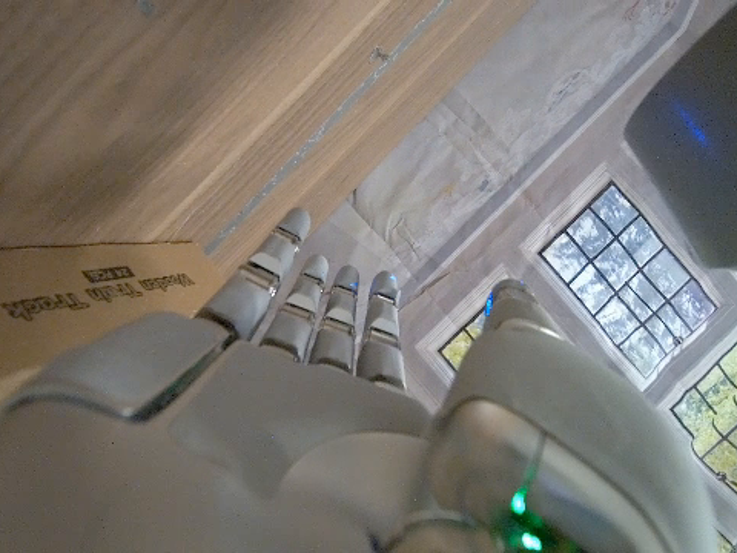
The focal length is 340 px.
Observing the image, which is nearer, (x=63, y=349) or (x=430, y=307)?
(x=63, y=349)

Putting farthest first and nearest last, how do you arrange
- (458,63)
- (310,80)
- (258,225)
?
(458,63)
(258,225)
(310,80)

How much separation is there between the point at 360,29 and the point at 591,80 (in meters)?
0.530

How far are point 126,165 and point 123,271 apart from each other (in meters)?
0.062

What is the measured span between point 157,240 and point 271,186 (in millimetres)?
122

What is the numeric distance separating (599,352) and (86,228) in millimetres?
690

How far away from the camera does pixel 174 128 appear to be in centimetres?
19.5

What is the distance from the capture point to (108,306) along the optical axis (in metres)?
0.185

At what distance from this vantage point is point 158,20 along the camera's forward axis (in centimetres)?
14.8

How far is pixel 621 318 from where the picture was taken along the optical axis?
0.586 m

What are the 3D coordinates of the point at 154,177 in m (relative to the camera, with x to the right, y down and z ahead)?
(-0.135, -0.057, 0.210)

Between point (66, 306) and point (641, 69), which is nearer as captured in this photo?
point (66, 306)

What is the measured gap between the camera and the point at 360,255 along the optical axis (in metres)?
0.590

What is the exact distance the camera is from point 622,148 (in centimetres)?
59.9

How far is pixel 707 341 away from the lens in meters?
0.599

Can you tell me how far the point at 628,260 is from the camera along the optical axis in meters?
0.588

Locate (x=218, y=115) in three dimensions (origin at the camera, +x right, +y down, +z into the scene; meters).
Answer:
(-0.096, -0.094, 0.217)

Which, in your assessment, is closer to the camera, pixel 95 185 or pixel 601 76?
pixel 95 185

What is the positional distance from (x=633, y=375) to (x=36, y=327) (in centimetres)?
75.2

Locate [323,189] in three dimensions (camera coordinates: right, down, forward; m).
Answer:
(-0.064, -0.110, 0.474)

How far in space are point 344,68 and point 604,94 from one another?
53.7 centimetres

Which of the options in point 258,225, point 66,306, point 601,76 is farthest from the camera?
point 601,76

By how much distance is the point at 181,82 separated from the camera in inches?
7.01
